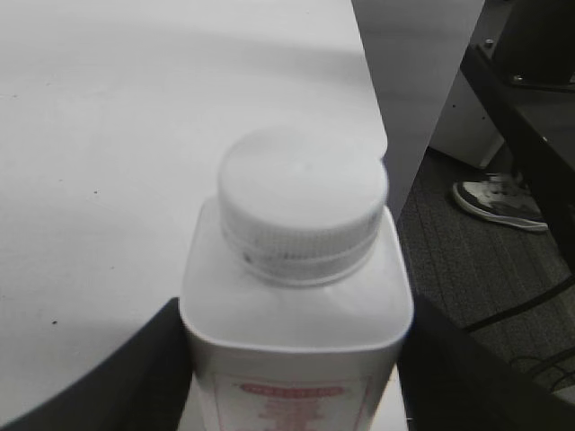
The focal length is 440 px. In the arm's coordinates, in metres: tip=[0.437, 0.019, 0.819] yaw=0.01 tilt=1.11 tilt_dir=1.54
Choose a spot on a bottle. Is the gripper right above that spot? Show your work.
Bottle: pixel (296, 331)
Spot straight below the gripper: (297, 331)
Gap right in the picture ≈ -0.002 m
Gap up in the picture ≈ -0.011 m
Picture right, in the arm's axes = (cos(yaw), sin(yaw)) = (cos(0.01), sin(0.01)) = (1.000, 0.010)
Picture up, in the arm's axes = (-sin(yaw), cos(yaw)) = (-0.010, 1.000)
Move = gap right × picture right + gap up × picture up = -0.002 × (1.000, 0.010) + (-0.011) × (-0.010, 1.000) = (-0.002, -0.011) m
Goal = tip + move = (0.437, 0.019) + (-0.002, -0.011) = (0.435, 0.008) m
Distance to move = √((-0.002)² + (-0.011)²) = 0.011 m
Lined up (within 0.02 m)? 0.011 < 0.02, so yes
